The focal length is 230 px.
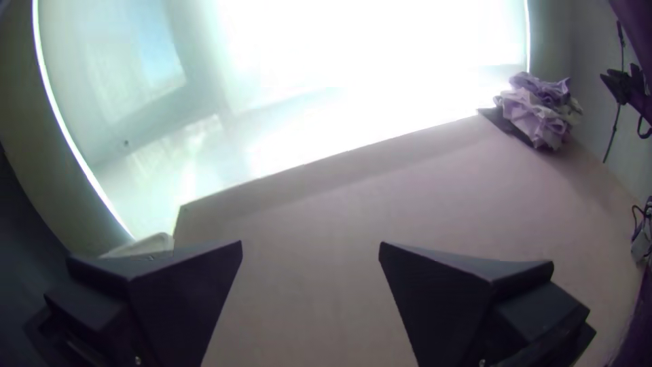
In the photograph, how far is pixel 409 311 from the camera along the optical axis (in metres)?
0.078

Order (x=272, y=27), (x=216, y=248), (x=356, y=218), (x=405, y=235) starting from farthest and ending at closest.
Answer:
(x=272, y=27)
(x=356, y=218)
(x=405, y=235)
(x=216, y=248)

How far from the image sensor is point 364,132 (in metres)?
0.619

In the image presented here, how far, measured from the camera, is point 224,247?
88 mm

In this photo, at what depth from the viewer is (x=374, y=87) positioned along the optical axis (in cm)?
60.3

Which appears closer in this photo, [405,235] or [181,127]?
[405,235]

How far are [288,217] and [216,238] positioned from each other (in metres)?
0.145

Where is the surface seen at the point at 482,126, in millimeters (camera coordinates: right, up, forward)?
(502, 180, 527)

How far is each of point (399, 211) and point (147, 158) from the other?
662mm

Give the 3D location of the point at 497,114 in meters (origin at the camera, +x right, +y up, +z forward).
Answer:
(0.594, 0.232, 0.537)

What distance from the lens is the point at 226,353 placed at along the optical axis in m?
0.242

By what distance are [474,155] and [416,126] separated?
192 millimetres

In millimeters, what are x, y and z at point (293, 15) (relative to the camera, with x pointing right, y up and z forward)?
(-38, 418, 455)

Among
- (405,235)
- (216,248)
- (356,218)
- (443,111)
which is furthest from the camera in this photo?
(443,111)

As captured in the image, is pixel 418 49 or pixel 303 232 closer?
pixel 303 232

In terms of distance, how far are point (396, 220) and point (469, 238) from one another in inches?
5.05

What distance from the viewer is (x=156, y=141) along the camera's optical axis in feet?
1.779

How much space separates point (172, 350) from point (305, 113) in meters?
0.613

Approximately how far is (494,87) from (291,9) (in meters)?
0.838

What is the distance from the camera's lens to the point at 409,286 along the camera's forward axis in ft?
0.259

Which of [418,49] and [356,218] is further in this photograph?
[418,49]

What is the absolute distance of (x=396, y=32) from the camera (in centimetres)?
51.8

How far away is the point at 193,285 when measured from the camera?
0.066m
